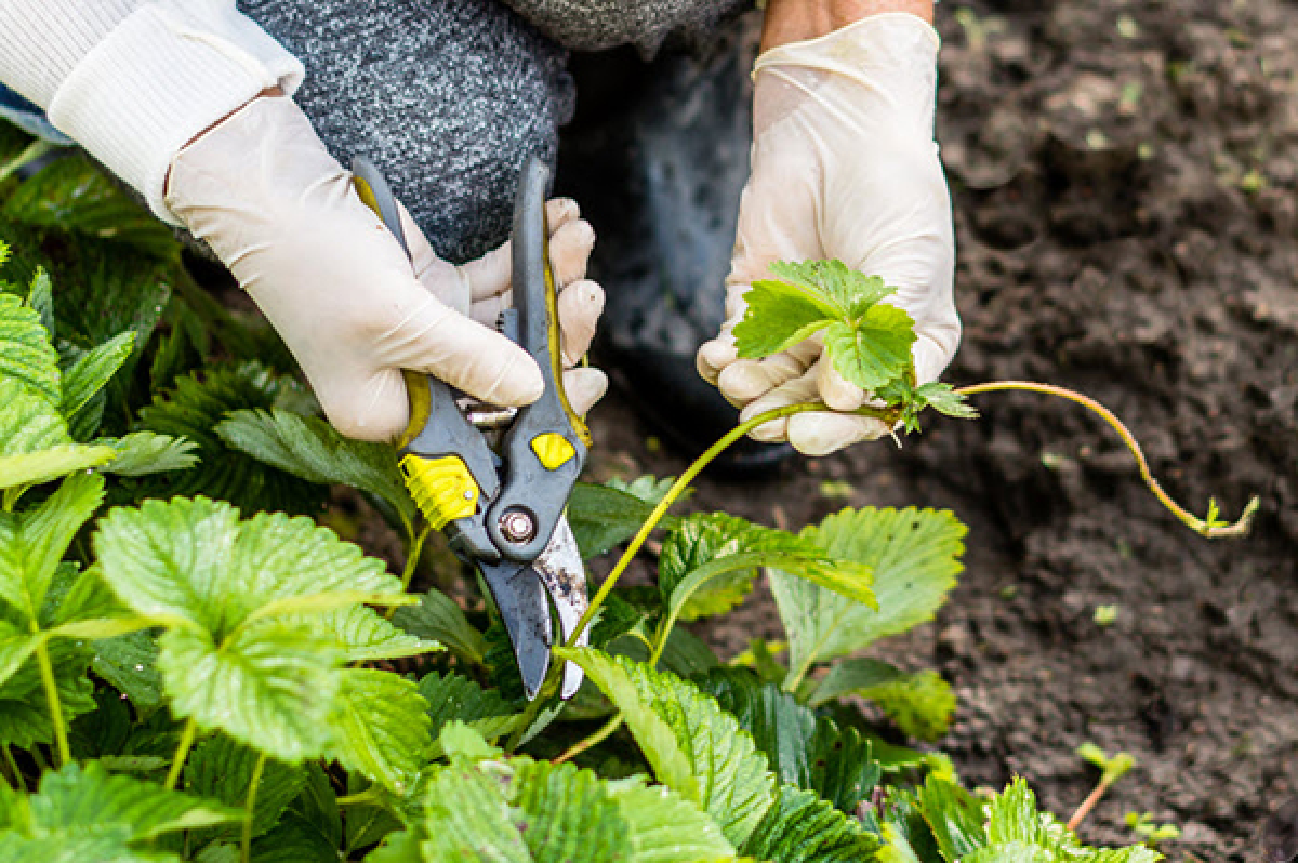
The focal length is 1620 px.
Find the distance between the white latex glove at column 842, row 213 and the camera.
0.65 m
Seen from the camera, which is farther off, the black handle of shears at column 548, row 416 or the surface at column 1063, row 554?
the surface at column 1063, row 554
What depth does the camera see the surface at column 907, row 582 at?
0.63 m
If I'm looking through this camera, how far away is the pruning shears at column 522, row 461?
0.57 m
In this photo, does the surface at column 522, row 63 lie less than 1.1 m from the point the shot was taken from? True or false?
true
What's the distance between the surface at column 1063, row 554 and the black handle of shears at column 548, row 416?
0.30 m
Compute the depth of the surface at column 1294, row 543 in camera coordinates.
0.74 m
